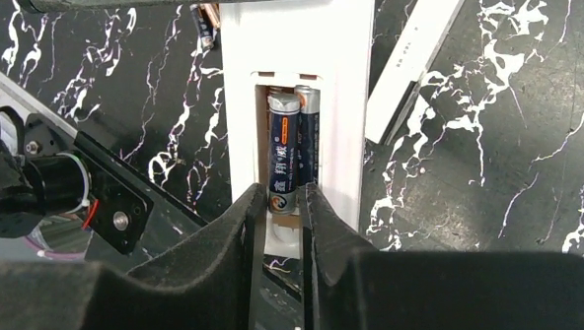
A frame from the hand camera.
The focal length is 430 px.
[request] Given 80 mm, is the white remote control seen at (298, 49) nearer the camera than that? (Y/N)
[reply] N
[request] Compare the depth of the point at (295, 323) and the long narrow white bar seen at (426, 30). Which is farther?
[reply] the point at (295, 323)
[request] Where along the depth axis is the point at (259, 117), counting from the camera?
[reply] 143 mm
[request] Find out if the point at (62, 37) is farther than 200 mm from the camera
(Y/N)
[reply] Y
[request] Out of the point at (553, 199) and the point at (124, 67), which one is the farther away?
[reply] the point at (124, 67)
